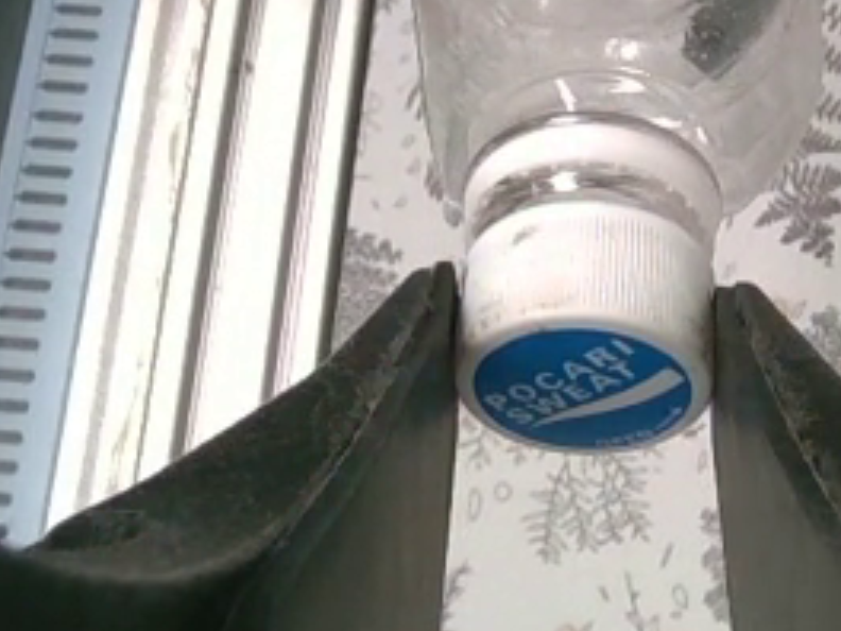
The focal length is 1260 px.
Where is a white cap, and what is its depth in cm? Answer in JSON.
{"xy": [584, 285], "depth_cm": 13.3}
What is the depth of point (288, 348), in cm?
46.9
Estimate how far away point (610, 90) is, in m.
0.157
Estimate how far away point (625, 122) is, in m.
0.150
